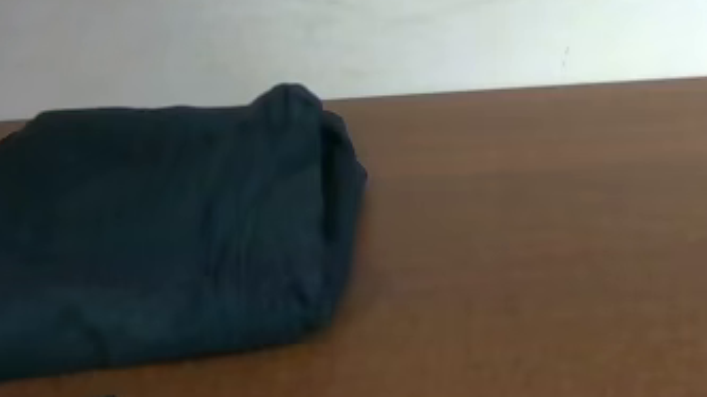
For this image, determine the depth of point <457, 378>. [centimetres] 32.6
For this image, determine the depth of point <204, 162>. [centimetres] 45.6
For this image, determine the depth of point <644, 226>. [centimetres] 40.7
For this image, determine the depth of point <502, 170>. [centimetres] 48.8
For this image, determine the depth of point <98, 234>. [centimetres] 40.9
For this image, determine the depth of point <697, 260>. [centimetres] 37.3
